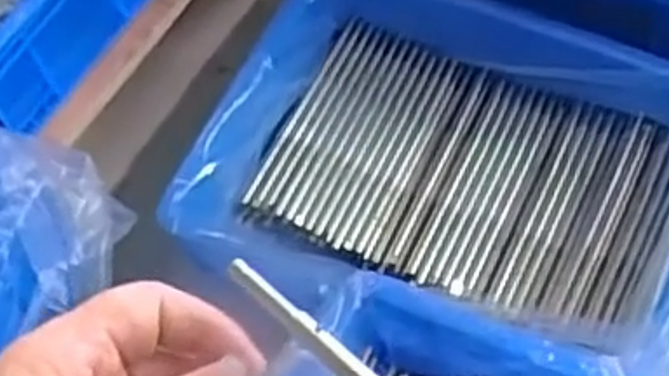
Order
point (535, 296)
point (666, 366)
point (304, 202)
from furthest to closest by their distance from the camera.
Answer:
point (304, 202), point (535, 296), point (666, 366)

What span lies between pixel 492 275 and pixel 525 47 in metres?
0.23

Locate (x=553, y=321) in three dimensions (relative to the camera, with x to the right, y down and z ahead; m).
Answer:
(0.178, 0.108, 0.845)

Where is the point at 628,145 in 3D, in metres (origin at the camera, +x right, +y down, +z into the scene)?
(0.259, -0.038, 0.923)

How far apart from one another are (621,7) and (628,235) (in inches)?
9.89

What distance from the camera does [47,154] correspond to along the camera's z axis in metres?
0.68

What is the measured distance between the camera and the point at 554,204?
0.91 meters

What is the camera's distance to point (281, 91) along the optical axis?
0.97 m

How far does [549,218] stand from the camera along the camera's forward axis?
35.52 inches

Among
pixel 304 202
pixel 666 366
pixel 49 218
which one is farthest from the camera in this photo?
pixel 304 202

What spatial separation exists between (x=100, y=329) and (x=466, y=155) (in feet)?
2.17

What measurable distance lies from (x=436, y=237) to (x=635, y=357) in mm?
228

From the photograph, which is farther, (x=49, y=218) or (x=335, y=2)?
(x=335, y=2)

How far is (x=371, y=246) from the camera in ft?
3.03

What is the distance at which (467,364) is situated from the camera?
686 mm

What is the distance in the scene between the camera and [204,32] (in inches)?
41.82

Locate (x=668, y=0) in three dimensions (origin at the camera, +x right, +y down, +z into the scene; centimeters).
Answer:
(29.4, -16.4, 92.6)

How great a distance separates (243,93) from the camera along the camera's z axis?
3.017ft

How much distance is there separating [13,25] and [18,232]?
278mm

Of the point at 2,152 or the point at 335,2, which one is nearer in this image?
the point at 2,152

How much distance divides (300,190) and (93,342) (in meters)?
0.63

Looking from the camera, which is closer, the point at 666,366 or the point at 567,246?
the point at 666,366

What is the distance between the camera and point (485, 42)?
995 mm
